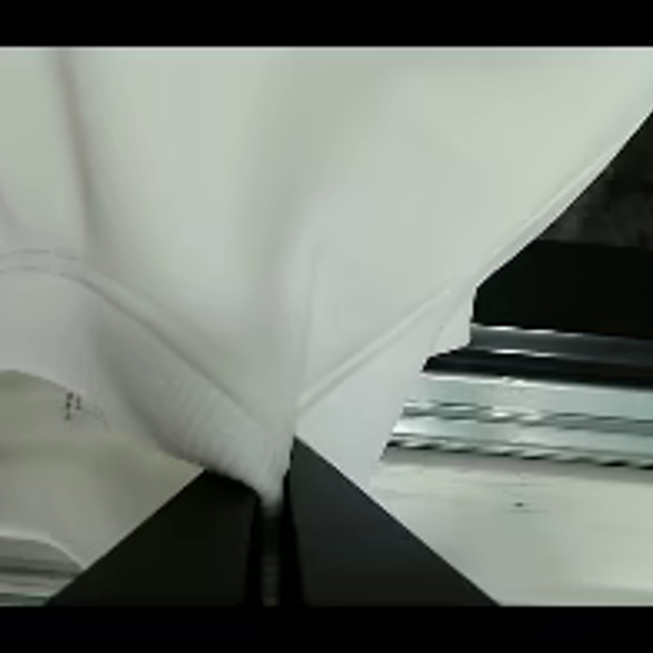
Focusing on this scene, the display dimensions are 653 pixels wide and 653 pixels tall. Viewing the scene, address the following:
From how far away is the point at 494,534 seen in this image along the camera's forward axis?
0.39m

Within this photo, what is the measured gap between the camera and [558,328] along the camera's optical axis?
35.1 centimetres

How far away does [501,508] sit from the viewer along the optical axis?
0.38 metres

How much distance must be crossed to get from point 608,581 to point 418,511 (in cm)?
10.3

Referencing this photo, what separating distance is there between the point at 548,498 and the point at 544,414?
0.148 feet

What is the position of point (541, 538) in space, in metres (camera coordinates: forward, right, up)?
(0.386, 0.107, -0.106)

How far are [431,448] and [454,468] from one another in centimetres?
1.6

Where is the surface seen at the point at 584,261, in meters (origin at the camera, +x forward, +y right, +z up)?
(0.342, 0.111, 0.028)

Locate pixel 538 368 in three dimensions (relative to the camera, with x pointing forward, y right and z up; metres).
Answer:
(0.358, 0.096, -0.019)

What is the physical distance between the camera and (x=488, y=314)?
349 millimetres

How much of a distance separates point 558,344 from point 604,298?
0.091 ft

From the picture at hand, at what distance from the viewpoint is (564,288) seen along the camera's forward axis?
346 millimetres

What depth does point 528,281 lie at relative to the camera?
344 millimetres

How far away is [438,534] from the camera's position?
1.265 ft

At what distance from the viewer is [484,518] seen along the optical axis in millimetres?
383

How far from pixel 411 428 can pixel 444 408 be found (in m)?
0.02

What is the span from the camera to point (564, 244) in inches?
13.39
